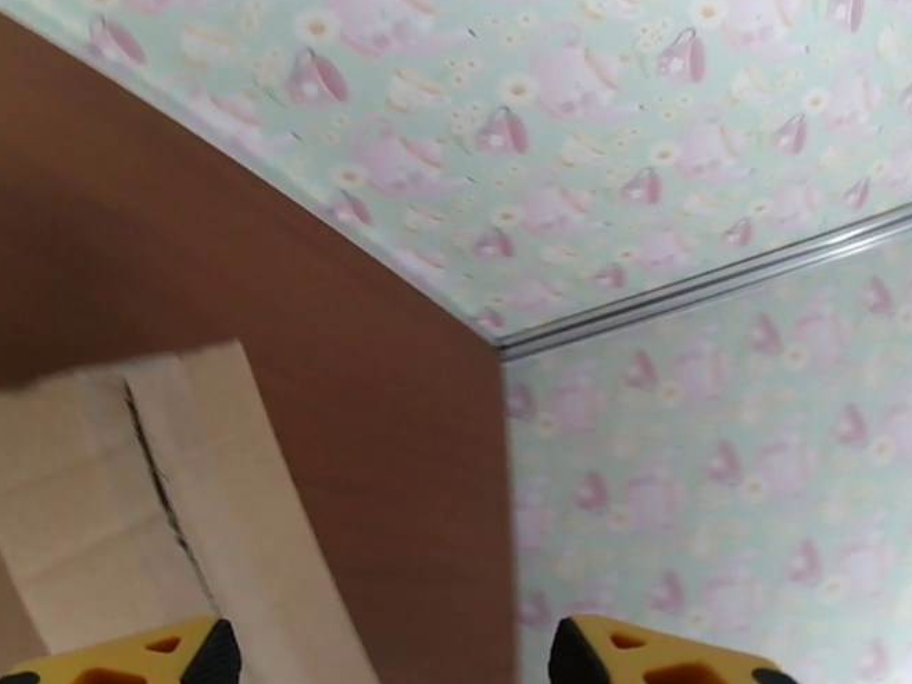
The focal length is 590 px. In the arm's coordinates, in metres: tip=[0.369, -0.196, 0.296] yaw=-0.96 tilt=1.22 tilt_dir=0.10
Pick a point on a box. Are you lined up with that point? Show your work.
Box: at (103, 502)
Spot straight below the gripper: (99, 604)
Error right in the image ≈ -0.003 m
Error up in the image ≈ 0.035 m
Image right, in the arm's axes = (cos(yaw), sin(yaw)) = (cos(-0.96), sin(-0.96)) = (0.574, -0.819)
Image up, in the arm's axes = (-sin(yaw), cos(yaw)) = (0.819, 0.574)
Move = error right × image right + error up × image up = -0.003 × (0.574, -0.819) + 0.035 × (0.819, 0.574) = (0.027, 0.023) m
Goal = tip + move = (0.369, -0.196) + (0.027, 0.023) = (0.396, -0.173) m
Length of the move = √(0.027² + 0.023²) = 0.035 m
Lined up (within 0.02 m)? 0.035 ≥ 0.02, so no
